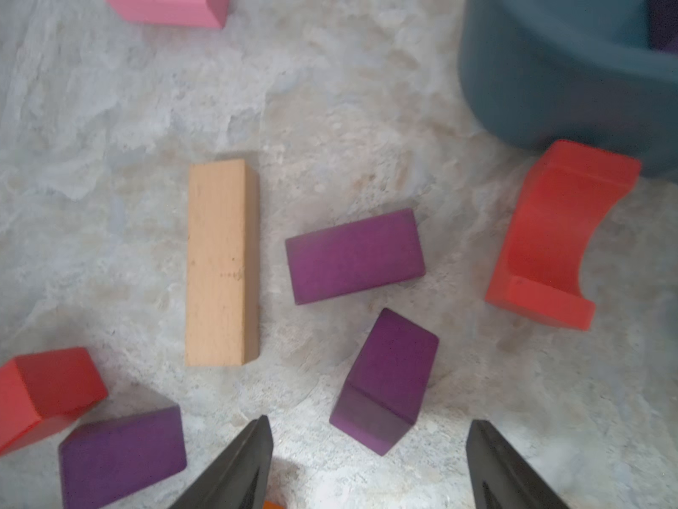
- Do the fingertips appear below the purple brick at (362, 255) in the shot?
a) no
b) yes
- b) yes
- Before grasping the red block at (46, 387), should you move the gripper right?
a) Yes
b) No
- b) No
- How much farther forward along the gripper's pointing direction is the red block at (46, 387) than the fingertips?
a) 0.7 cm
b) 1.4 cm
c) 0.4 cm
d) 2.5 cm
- d) 2.5 cm
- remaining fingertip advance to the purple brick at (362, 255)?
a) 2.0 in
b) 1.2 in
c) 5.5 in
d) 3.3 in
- a) 2.0 in
